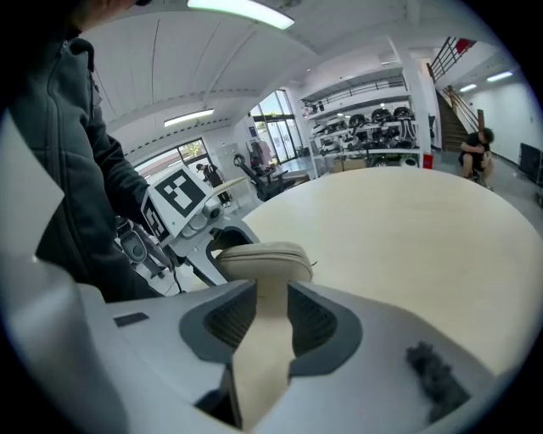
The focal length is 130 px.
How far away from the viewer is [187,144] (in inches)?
143.34

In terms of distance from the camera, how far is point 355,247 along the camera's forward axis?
231 millimetres

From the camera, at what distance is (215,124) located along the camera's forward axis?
3852mm

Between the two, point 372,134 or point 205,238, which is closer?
point 205,238

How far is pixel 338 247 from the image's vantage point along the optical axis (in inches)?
9.74

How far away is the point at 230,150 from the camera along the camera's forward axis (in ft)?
13.476

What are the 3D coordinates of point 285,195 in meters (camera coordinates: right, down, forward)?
(0.055, -0.105, 0.599)

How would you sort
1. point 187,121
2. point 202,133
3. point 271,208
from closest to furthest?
point 271,208 → point 187,121 → point 202,133

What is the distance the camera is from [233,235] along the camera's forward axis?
232 mm

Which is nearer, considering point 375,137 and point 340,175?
point 340,175

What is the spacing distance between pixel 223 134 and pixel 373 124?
4.795 meters

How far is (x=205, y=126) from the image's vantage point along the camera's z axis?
145.51 inches

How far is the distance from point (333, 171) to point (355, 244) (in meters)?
2.997

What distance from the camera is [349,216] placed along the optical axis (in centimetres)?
31.7

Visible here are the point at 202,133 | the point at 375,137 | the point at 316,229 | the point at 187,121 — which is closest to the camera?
the point at 316,229

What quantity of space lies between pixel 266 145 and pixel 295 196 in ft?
18.157

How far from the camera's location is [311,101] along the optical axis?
208.7 cm

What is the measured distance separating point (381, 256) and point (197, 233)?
1.015 ft

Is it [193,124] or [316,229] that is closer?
[316,229]

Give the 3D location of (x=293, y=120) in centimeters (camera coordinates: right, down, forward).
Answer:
(102.0, -492.6, 554.5)

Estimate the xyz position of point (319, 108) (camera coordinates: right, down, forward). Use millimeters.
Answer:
(896, -2142, 1986)

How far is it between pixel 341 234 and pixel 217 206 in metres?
0.265

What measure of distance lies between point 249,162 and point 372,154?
4455 mm
